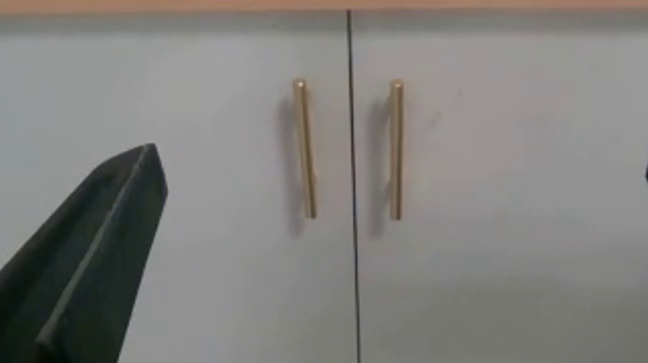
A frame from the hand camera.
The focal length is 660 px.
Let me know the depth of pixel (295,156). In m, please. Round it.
Approximately 0.62m.

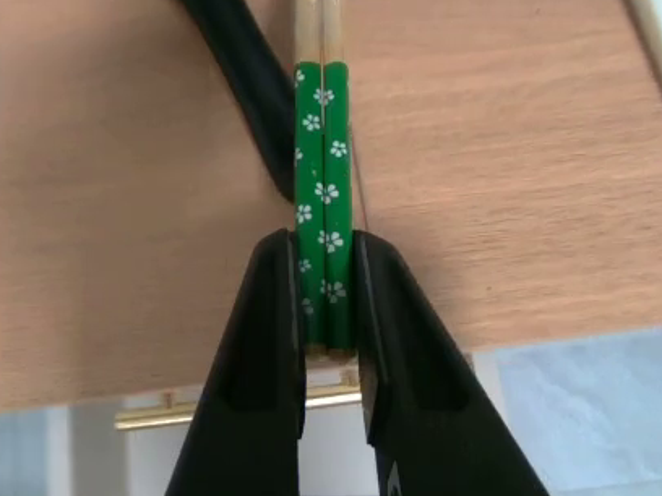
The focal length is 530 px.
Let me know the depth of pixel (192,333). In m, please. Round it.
Approximately 0.17m.

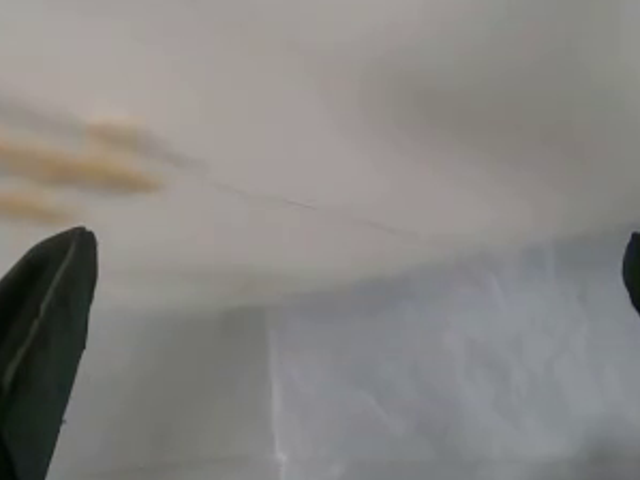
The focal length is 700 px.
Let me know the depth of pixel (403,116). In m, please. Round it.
Approximately 0.32m.

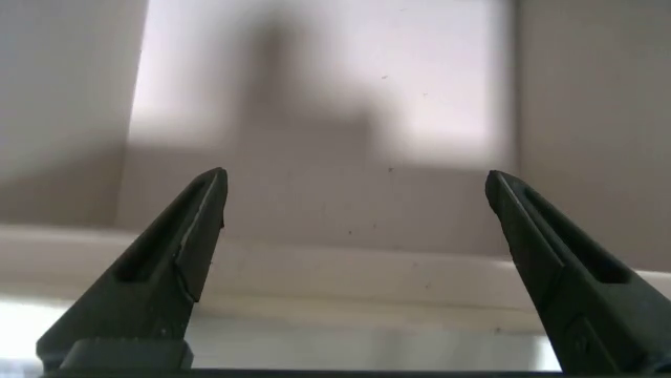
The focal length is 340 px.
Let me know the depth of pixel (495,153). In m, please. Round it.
Approximately 0.30m.

